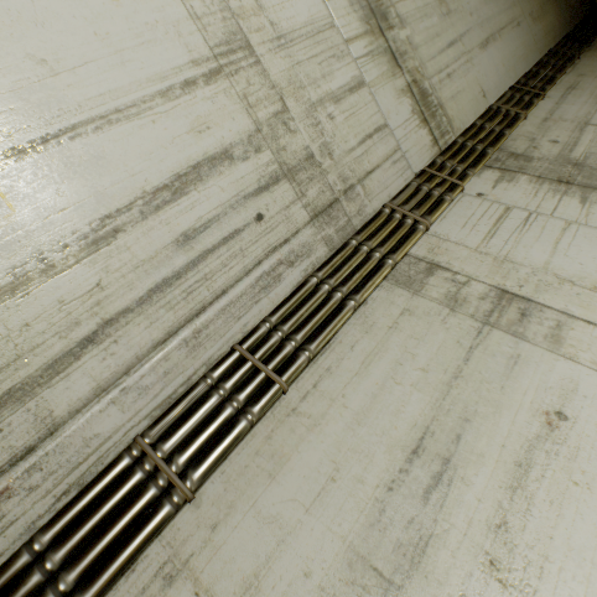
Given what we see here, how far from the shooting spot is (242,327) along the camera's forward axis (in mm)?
2024

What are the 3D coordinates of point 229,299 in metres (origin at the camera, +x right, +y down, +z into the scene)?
(-0.35, 0.00, 1.99)

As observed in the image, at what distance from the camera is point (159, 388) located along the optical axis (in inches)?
69.2

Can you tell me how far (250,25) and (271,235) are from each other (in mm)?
1263

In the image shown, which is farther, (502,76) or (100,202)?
(502,76)

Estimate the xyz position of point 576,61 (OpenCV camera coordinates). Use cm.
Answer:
(325, -279, 460)

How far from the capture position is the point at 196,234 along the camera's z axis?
1899 mm

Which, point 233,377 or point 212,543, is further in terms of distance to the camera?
point 233,377

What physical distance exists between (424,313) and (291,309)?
0.68m

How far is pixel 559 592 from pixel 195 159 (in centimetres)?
212

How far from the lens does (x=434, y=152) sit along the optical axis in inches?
125

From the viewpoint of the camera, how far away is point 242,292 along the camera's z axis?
80.1 inches

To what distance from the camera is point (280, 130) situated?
2253mm

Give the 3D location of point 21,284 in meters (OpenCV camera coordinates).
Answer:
(-1.06, -0.06, 1.46)

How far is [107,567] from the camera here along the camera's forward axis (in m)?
1.36

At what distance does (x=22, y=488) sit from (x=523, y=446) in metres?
1.86

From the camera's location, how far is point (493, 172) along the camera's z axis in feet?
9.89

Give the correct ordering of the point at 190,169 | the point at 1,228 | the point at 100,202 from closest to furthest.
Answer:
the point at 1,228
the point at 100,202
the point at 190,169

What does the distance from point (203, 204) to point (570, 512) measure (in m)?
1.88

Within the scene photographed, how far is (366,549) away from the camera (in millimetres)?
1422

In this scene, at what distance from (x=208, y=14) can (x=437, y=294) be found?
6.49 ft

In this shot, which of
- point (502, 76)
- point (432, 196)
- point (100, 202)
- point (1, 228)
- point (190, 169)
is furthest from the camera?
point (502, 76)

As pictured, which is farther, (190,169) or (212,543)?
(190,169)
